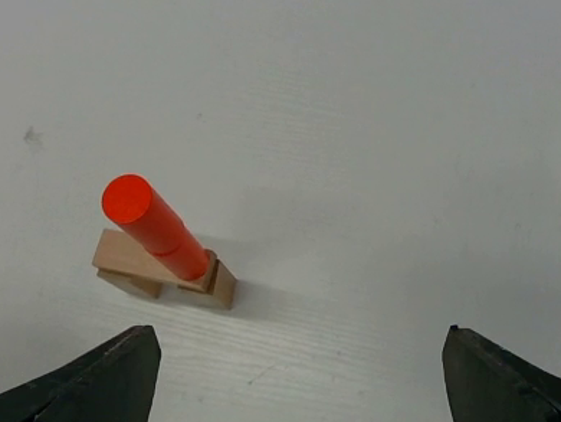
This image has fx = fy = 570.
Suppose a robot drags the block located at (x=170, y=275) a little to the left. Relative to the image, is that toward the centre or away from the centre?
(A) away from the centre
(B) toward the centre
=> (A) away from the centre
Should the camera swing left or right to bring the cylinder located at (x=154, y=228) toward the centre of the view?
(A) left
(B) right
=> (A) left
If I nudge the cylinder located at (x=154, y=228) horizontally to decrease its separation from the gripper, does it move left or right?
(A) right
(B) left
=> (A) right
